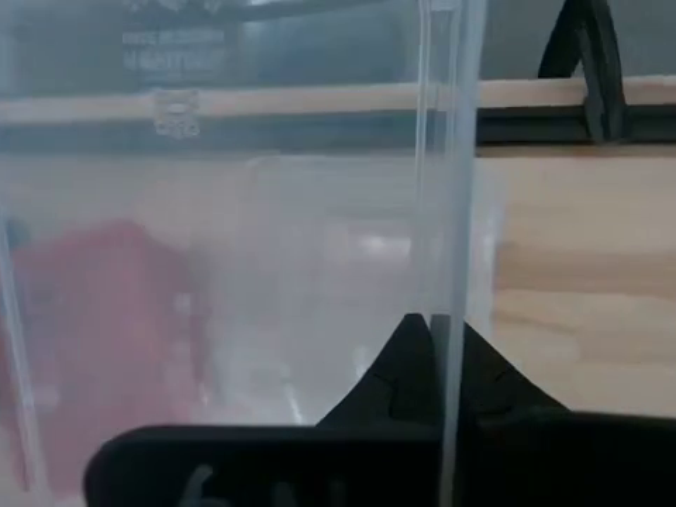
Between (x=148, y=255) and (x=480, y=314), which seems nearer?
(x=148, y=255)

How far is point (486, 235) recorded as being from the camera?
31.9 centimetres

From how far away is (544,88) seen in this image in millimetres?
303

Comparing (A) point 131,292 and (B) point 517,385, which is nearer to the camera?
(B) point 517,385

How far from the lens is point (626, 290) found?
11.50 inches

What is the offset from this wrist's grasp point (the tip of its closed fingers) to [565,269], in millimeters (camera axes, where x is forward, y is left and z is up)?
(196, -139, 8)

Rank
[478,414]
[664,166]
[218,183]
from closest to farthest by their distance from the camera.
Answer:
[478,414], [218,183], [664,166]

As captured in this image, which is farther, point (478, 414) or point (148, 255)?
point (148, 255)

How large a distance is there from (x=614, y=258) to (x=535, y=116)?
11.2cm

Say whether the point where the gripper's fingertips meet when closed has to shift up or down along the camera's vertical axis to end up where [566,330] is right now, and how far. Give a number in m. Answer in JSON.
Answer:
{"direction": "down", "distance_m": 0.034}

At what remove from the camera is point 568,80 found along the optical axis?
295 millimetres

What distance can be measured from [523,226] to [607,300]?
76mm

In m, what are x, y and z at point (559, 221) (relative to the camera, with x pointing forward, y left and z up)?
(0.308, -0.157, 0.022)

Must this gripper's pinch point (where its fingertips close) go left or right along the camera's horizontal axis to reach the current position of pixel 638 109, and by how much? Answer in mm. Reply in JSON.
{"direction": "right", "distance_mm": 184}

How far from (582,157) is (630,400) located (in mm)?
169

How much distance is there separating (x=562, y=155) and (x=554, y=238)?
0.198 feet

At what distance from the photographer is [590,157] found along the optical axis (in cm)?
30.7

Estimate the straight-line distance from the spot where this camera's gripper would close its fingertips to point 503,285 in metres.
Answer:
0.227

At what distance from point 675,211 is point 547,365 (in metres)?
0.136

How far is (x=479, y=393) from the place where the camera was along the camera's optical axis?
0.214 ft

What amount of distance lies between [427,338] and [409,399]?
0.082ft

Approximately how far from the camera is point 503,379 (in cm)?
6.9

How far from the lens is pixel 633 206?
0.297m

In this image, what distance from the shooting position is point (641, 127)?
0.290 m

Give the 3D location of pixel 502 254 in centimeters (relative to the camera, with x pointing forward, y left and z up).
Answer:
(31.6, -11.7, -0.1)

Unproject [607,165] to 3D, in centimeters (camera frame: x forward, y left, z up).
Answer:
(30.4, -18.9, 6.2)

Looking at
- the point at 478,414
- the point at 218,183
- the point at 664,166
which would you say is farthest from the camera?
the point at 664,166
